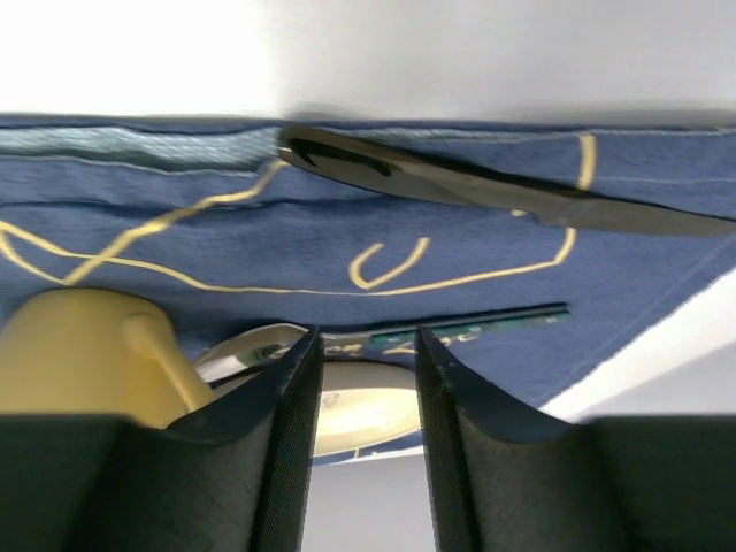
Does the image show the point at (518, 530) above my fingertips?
No.

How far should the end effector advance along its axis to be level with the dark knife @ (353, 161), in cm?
The dark knife @ (353, 161) is 2.6 cm ahead.

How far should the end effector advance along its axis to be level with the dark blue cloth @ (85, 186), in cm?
The dark blue cloth @ (85, 186) is 1.8 cm ahead.

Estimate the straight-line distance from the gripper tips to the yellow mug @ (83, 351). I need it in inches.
About 4.0 in.

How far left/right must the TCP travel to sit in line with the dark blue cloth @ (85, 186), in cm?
Should be 7.8 cm left.

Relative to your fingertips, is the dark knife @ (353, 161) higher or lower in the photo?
The dark knife @ (353, 161) is higher in the photo.

